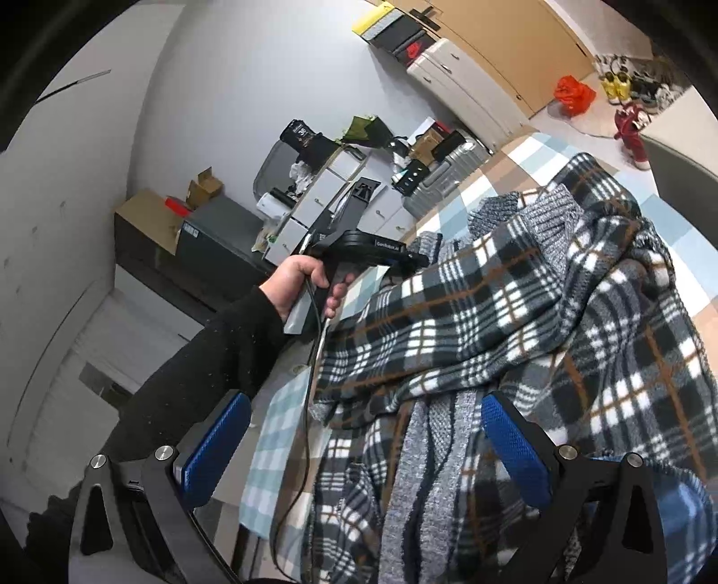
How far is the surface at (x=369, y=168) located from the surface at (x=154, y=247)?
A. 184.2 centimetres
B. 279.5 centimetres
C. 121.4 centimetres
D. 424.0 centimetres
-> A
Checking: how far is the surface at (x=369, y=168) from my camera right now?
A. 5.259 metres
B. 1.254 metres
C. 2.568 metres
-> B
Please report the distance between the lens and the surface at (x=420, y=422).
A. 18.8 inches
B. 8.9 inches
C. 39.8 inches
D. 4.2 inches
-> B
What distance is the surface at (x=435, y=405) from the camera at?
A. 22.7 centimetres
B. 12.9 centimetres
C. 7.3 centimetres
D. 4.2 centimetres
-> A
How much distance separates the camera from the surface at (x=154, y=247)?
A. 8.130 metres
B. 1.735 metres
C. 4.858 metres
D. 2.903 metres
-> B
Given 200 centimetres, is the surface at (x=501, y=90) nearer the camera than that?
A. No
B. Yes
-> B
